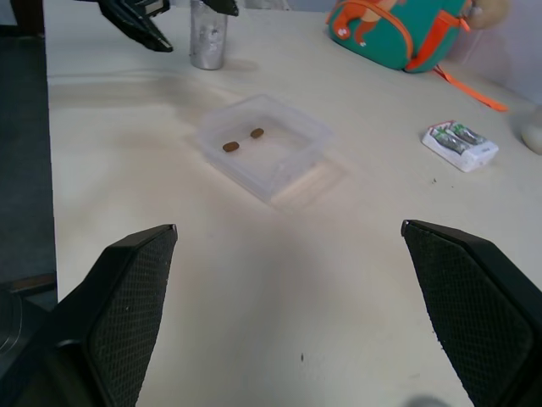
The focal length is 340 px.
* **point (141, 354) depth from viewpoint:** 2.9 in
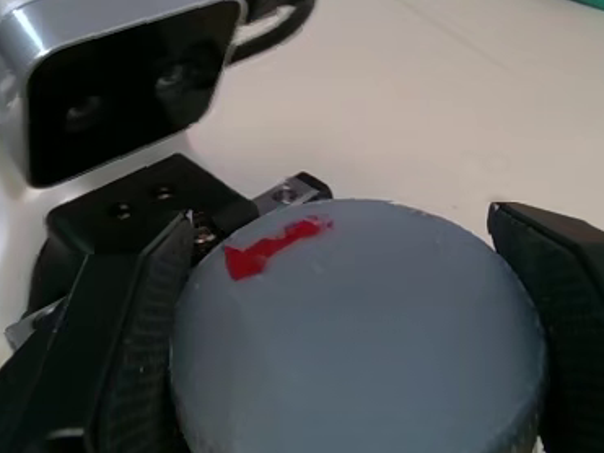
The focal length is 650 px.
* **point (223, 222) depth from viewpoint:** 5.4 in
